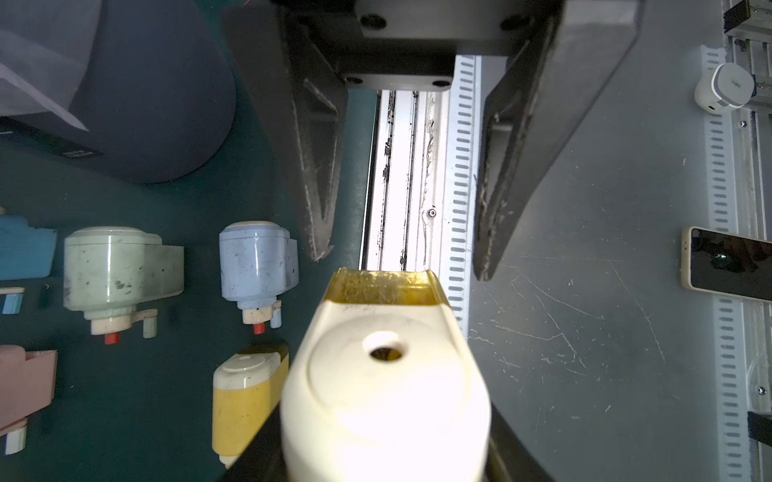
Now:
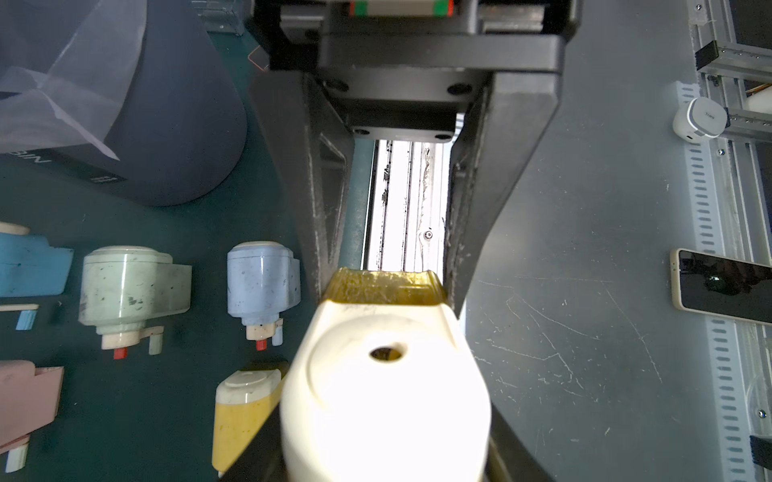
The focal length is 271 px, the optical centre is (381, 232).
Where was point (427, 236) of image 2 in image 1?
[431, 215]
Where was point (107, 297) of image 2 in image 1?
[92, 281]
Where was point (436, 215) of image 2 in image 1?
[440, 192]
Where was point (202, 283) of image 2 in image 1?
[196, 265]
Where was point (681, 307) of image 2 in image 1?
[689, 287]
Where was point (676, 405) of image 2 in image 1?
[677, 383]
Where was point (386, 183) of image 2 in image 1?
[387, 158]
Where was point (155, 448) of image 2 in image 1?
[156, 429]
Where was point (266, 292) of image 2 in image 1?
[261, 275]
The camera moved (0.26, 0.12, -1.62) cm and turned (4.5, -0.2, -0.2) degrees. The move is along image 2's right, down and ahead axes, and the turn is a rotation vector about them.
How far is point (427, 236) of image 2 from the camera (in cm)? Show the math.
Match in image 1: (431, 215)
Lens distortion: small
With the camera's turn undone = (431, 215) rotated by (-4.5, 0.2, 0.2) degrees = (432, 236)
Disparity in x = 432 - 427 = 5 px, too small to triangulate
Estimated depth ≈ 34.9 cm
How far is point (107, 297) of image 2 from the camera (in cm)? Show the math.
Match in image 1: (92, 281)
Lens distortion: small
With the camera's turn undone = (92, 281) rotated by (-4.5, 0.2, 0.2) degrees = (89, 302)
Disparity in x = 89 - 107 = -18 px
Pixels from centre = 89 - 381 = -292 px
Depth = (focal length · move right - pixels from centre · move ahead) / disparity = (271 · 0.26 - (-292) · (-1.62)) / (-18) = (70.46 - 473.04) / (-18) = -402.58 / (-18) = 22.4 cm
